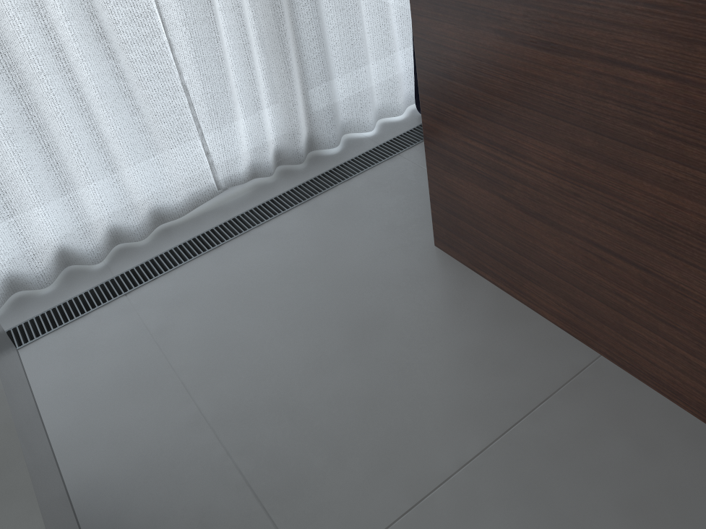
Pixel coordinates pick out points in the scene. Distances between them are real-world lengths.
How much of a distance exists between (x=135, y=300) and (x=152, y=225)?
335 mm

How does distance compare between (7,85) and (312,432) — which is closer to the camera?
(312,432)

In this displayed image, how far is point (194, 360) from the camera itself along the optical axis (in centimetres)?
168

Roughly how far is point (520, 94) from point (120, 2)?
46.3 inches

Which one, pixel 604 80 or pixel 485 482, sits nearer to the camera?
pixel 604 80

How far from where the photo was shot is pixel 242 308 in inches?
70.9

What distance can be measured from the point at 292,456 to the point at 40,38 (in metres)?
1.27

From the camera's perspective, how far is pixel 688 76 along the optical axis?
967 mm

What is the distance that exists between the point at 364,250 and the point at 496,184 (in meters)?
0.54

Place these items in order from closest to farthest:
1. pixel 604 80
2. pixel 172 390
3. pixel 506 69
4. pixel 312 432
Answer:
1. pixel 604 80
2. pixel 506 69
3. pixel 312 432
4. pixel 172 390

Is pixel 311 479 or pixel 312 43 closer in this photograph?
pixel 311 479

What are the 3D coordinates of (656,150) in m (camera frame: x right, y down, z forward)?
(0.52, -0.20, 1.08)

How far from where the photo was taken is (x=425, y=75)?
1514 millimetres

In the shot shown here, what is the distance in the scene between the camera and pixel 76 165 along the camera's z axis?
1.91 metres

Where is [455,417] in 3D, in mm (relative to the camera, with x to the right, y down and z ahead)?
(224, 332, 1425)

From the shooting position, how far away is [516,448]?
135 cm

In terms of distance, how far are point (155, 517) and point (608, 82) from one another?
4.00 ft

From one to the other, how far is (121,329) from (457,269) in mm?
959

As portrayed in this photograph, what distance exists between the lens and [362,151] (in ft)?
7.78

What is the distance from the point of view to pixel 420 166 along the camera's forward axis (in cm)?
223

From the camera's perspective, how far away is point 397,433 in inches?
55.8

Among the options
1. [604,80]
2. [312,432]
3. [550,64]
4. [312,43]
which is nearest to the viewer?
[604,80]

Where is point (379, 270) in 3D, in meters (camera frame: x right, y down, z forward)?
(0.07, 0.02, 1.84)
